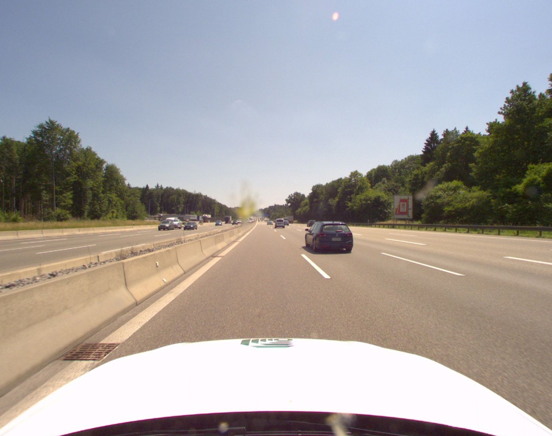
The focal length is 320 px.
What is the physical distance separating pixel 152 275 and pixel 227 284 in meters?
1.77

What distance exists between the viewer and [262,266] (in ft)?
34.9

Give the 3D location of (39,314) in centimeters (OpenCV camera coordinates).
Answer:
(-268, 108, 349)

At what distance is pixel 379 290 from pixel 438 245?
12649 mm

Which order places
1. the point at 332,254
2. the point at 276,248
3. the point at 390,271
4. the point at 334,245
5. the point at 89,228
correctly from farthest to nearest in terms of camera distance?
1. the point at 89,228
2. the point at 276,248
3. the point at 332,254
4. the point at 334,245
5. the point at 390,271

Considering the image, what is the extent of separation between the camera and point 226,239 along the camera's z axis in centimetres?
2087

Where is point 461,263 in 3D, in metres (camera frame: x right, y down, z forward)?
(6.03, 1.49, 10.75)

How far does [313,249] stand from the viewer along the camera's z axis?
53.7 feet

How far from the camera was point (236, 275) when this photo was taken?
8.99m

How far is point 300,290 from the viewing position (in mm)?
6954

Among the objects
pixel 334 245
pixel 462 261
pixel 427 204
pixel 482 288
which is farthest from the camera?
pixel 427 204

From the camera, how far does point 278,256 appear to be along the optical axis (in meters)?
13.6

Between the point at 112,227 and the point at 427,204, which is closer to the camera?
the point at 427,204

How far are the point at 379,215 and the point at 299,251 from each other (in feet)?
201

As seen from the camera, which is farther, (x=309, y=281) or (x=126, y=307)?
(x=309, y=281)

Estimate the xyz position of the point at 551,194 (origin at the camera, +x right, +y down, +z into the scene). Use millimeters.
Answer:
(24338, -2028, 29475)

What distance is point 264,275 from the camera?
8980 millimetres

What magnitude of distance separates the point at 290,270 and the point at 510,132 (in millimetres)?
41737

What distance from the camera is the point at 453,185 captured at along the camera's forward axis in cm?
4620

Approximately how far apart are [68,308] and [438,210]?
162 ft

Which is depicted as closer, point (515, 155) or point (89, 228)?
point (515, 155)

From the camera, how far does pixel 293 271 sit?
9.47 meters

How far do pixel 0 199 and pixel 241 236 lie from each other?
80.0 meters
